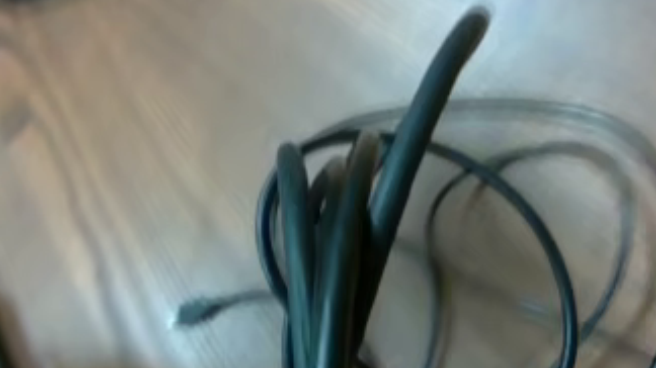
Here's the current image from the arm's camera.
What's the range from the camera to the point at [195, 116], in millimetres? That's 466 millimetres.
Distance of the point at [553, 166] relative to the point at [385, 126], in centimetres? The distance is about 9.9 centimetres.
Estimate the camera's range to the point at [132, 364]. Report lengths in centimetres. Estimated at 42.6 centimetres.
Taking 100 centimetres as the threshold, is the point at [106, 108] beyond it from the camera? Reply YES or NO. NO
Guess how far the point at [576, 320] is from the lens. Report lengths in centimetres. About 29.0 centimetres.
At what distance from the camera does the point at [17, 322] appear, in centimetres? Its depth is about 50.7 centimetres.
